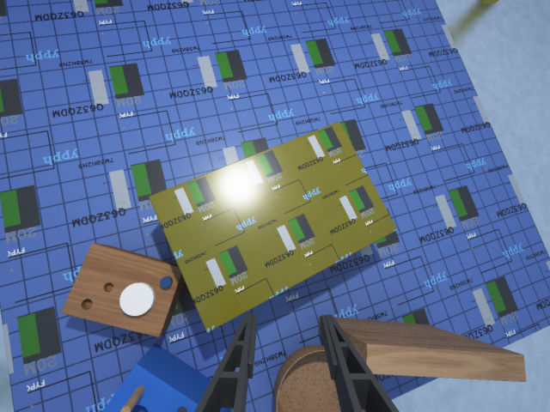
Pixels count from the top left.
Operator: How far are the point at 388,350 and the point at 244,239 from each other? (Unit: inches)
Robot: 7.0 inches
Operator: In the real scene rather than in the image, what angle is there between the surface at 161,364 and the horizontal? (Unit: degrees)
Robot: 90 deg
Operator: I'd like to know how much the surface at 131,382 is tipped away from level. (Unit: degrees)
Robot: 0 deg
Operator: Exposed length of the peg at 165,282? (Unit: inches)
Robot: 0.3 inches
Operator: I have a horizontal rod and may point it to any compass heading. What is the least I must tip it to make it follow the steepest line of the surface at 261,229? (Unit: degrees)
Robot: 0 deg
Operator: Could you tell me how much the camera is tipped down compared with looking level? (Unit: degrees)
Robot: 75 deg
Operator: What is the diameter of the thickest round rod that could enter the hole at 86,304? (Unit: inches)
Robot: 0.5 inches
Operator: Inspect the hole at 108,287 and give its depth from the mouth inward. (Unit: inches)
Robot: 0.4 inches
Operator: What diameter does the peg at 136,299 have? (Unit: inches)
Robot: 1.4 inches
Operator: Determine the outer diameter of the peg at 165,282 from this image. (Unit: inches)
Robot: 0.5 inches
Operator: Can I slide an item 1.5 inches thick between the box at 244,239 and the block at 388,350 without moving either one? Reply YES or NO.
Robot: YES
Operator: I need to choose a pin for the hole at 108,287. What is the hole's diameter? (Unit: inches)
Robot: 0.4 inches
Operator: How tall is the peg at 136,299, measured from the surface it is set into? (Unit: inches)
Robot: 0.3 inches
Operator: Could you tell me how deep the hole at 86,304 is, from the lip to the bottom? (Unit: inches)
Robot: 0.4 inches
